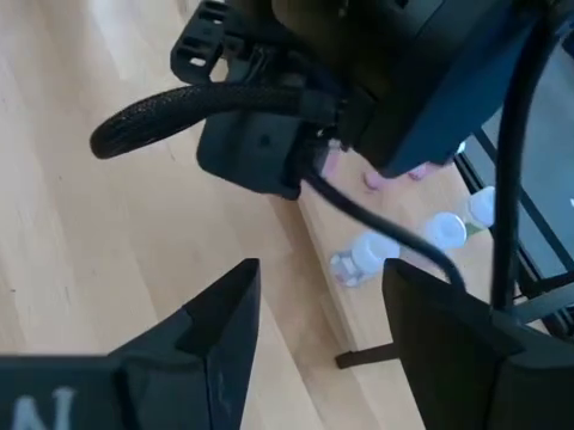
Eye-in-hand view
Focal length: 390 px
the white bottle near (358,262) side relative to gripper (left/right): Right.
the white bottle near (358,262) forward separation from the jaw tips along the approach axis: 0.171 m.
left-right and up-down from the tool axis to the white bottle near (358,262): Right by 0.047 m / down by 0.084 m.
